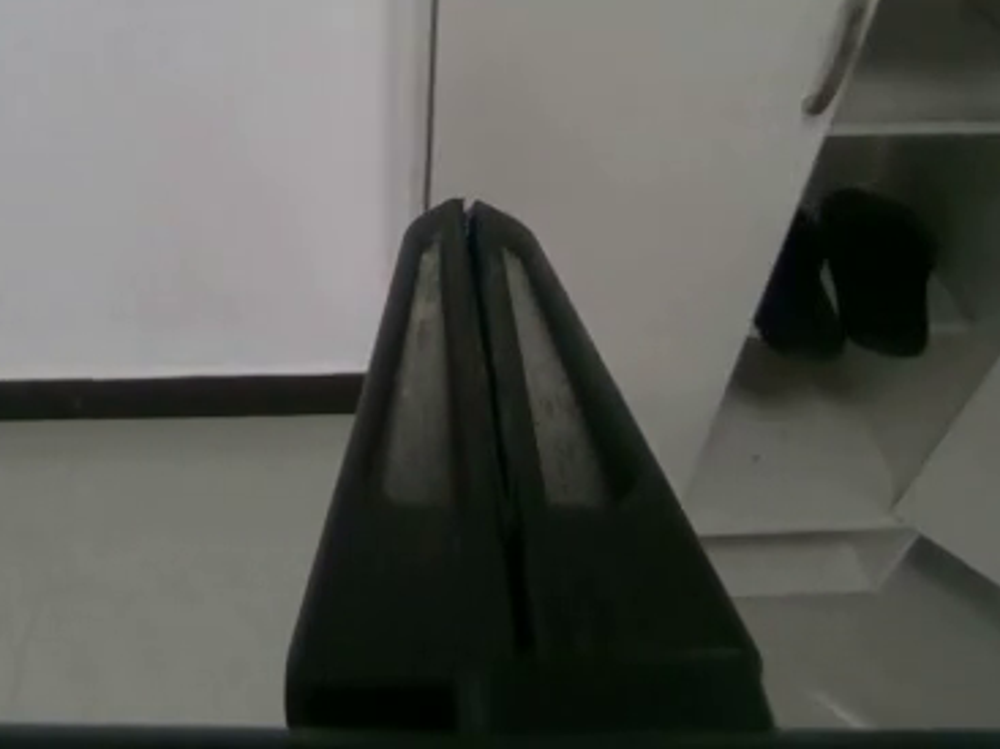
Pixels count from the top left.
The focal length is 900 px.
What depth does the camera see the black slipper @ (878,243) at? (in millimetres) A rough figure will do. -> I'd say 818 mm.
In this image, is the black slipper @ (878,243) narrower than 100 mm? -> Yes
